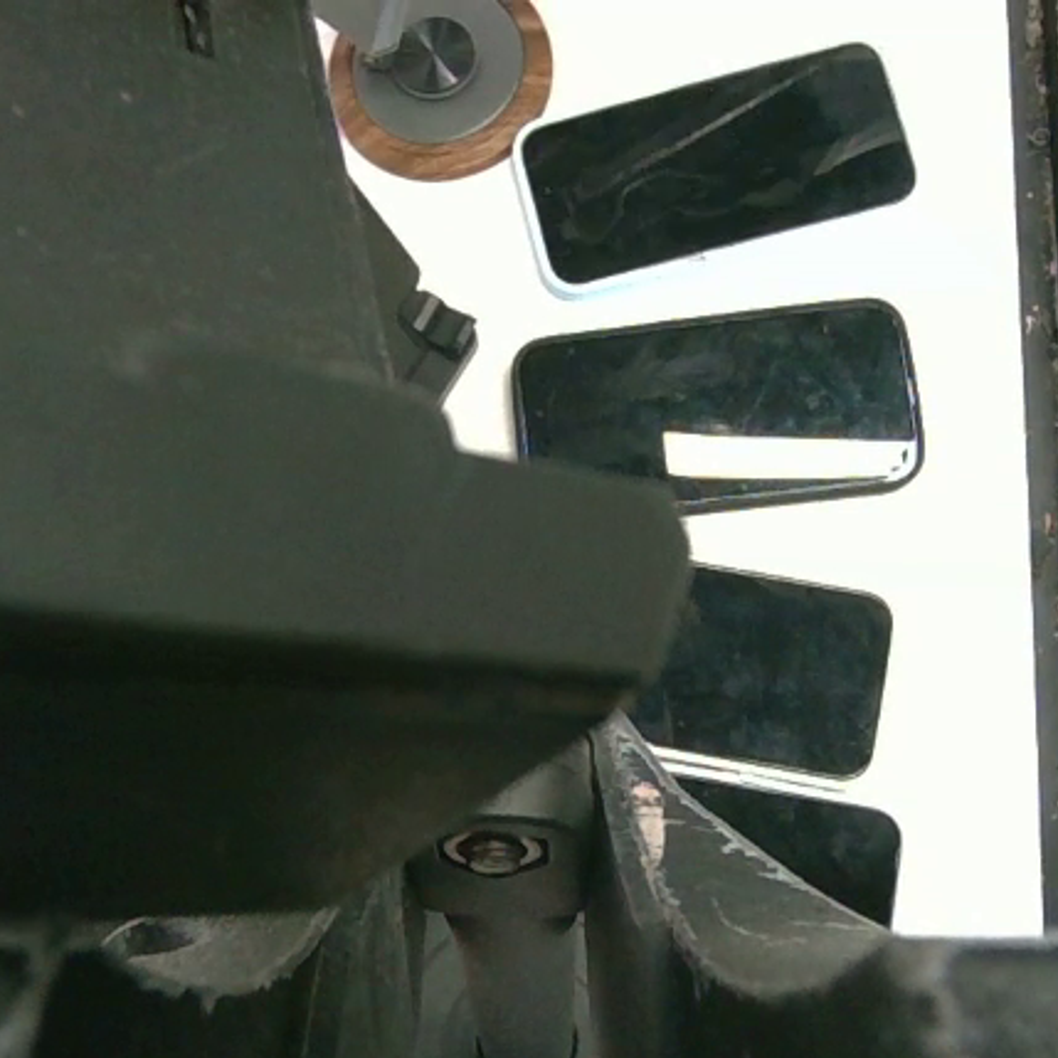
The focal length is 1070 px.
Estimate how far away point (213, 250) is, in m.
0.065
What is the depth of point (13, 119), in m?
0.063
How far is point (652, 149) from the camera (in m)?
0.421
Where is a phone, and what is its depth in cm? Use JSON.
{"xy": [753, 154], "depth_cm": 41.6}
